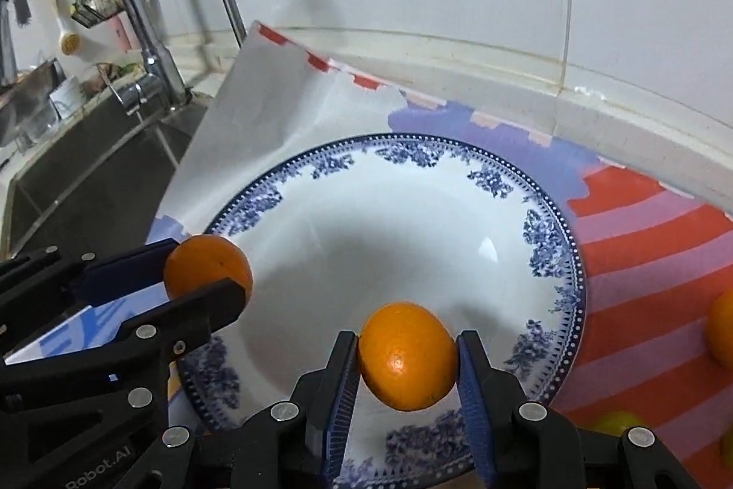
After rotating the photo 90 degrees clockwise, is the orange fruit @ <406, 350> higher or lower than the big yellow-green fruit @ <611, 424>?
higher

Would a block dropped immediately to the image-right of the orange fruit @ <406, 350> crowd the space between the orange fruit @ <406, 350> and the big yellow-green fruit @ <611, 424>?
yes

Would a line sliding down from the top of the photo reach the big yellow-green fruit @ <611, 424> before the orange fruit @ <406, 350>?
no

